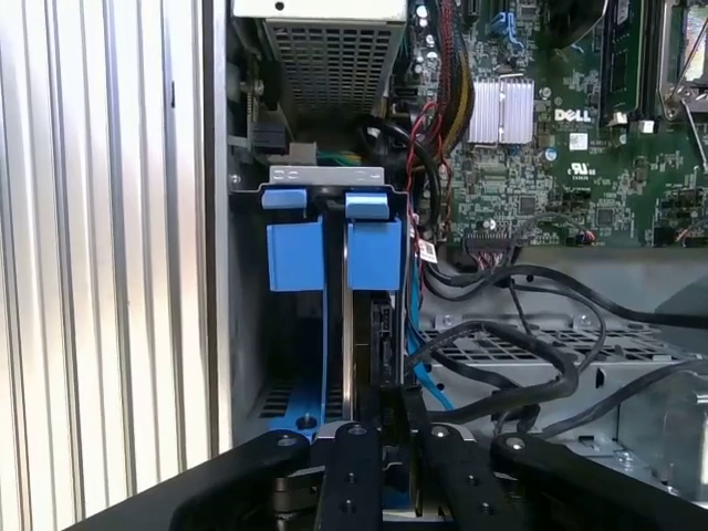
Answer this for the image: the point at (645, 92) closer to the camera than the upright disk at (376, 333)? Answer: No.
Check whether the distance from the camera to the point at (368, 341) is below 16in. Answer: Yes.
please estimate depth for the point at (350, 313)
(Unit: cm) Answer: 18.0cm.
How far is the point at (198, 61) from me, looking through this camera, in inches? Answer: 12.3in.
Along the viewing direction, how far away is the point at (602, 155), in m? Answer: 0.313m.
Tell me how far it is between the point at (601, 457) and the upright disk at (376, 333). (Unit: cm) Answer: 14.9cm.
